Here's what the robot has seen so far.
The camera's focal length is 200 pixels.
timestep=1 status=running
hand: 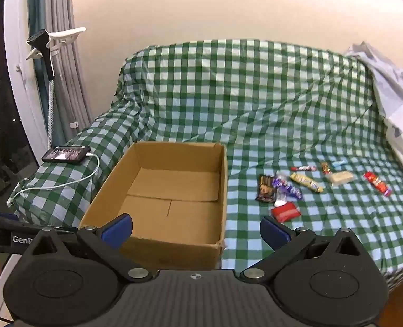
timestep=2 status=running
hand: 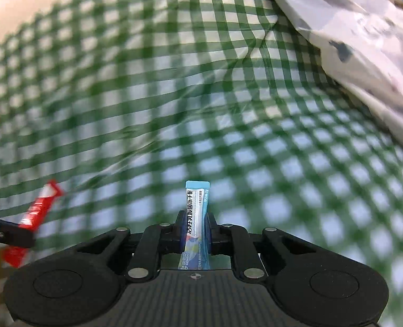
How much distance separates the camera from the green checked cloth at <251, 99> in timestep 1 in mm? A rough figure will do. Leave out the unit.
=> 754
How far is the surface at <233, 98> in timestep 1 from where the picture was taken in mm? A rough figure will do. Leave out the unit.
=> 763
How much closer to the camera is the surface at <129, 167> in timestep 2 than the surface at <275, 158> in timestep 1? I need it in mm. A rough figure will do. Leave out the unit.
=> 350
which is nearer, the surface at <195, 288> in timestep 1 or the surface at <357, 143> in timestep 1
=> surface at <195, 288> in timestep 1
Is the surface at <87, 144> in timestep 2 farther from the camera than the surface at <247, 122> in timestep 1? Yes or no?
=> No.
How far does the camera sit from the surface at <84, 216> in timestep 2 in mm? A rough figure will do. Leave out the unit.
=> 265
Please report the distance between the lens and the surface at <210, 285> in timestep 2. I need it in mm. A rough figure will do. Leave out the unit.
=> 51
